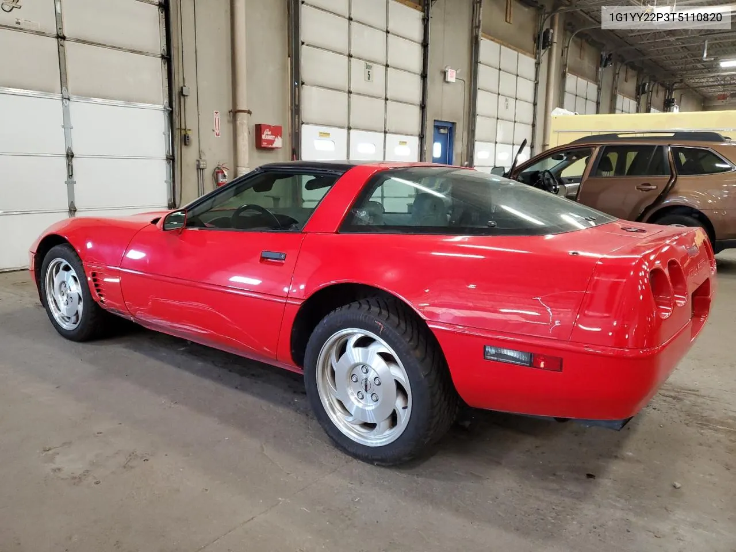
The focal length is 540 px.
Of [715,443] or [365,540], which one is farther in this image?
[715,443]

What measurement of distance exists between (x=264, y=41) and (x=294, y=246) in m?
7.48

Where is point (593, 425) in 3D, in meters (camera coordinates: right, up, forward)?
(0.78, -0.52, 1.88)

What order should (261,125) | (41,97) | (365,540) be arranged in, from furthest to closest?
(261,125), (41,97), (365,540)

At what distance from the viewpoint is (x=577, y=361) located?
5.58ft

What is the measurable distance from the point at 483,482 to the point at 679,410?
1291mm

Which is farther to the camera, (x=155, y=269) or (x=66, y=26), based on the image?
(x=66, y=26)

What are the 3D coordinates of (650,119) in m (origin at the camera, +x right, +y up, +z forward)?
(4.80, 2.65, 9.18)

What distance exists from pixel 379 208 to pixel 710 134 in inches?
221

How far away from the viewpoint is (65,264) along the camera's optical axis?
11.6 feet

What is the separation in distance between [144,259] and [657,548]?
2.68m

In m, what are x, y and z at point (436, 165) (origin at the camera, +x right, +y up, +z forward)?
(0.36, 0.59, 2.87)

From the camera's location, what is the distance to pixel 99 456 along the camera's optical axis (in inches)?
86.0

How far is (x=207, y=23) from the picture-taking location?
26.1 ft

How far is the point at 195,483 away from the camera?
2.02 metres

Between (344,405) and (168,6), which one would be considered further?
(168,6)

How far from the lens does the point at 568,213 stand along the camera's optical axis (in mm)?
2412

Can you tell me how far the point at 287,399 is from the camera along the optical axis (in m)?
2.79

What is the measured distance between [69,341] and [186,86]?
535cm

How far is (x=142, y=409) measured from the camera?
8.61 ft

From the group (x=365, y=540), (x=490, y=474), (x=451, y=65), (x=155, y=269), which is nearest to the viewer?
(x=365, y=540)

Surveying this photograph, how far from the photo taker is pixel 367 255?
214 cm

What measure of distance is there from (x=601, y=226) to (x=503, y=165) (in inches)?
531
